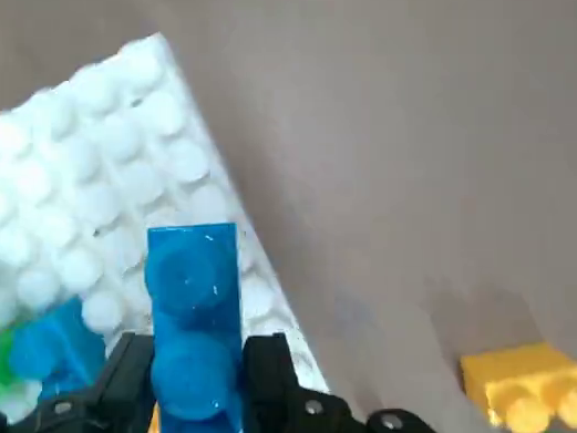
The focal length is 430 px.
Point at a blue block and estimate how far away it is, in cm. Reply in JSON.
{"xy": [57, 351], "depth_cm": 24.7}
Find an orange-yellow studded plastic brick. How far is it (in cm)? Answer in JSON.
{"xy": [529, 384], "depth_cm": 27.5}
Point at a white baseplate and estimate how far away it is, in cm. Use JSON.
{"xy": [30, 213], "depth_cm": 27.8}
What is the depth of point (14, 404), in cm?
29.2
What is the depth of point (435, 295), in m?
0.306
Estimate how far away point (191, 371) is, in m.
0.114
